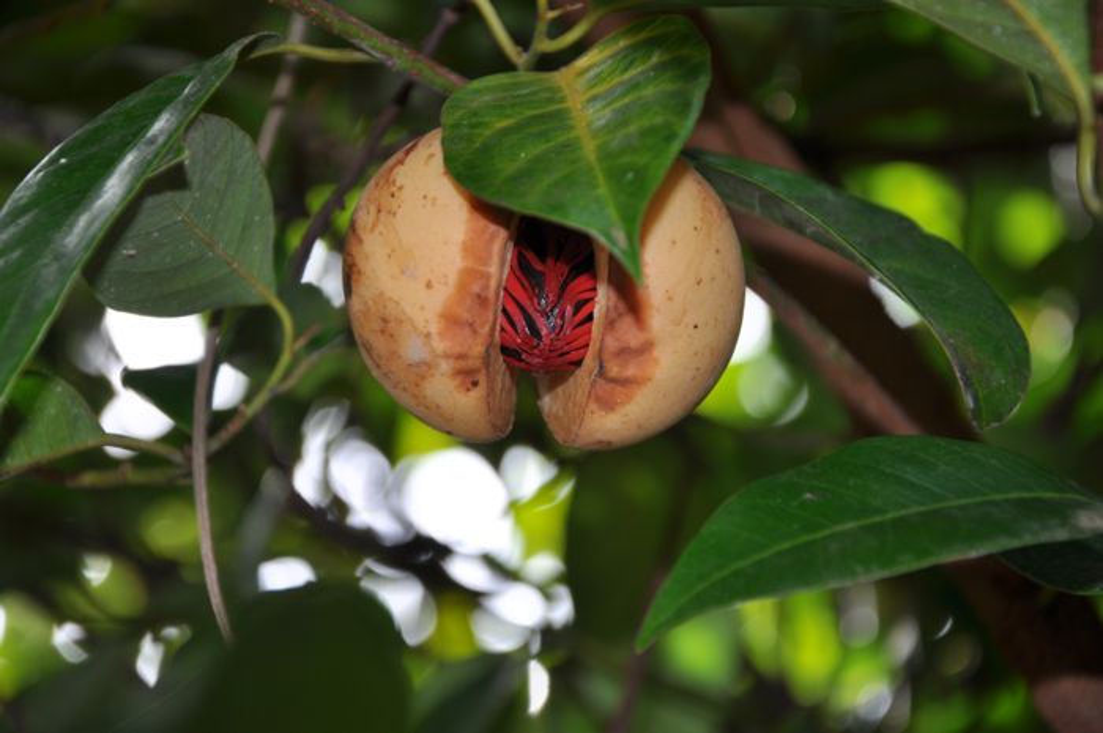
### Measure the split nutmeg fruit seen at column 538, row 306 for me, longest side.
Somewhere around 7 cm.

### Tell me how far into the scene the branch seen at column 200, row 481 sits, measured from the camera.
Around 43 cm.

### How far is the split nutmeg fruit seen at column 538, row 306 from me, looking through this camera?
Close to 41 cm.

